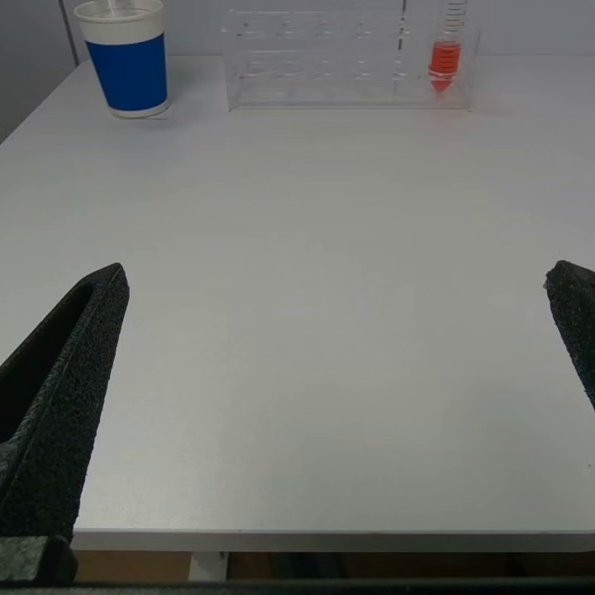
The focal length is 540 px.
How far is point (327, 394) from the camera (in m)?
0.26
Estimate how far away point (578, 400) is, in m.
0.26
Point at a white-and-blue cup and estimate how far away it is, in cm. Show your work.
Location: (123, 27)
Edge pixels: (92, 60), (164, 56)
Size in the image = sqrt((164 - 92)**2 + (60 - 56)**2) = 72 px
Real size ~ 6.4 cm
Depth = focal length * real size / size in the image = 540 * 6.4 / 72 = 48.0 cm
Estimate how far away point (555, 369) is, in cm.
26.9
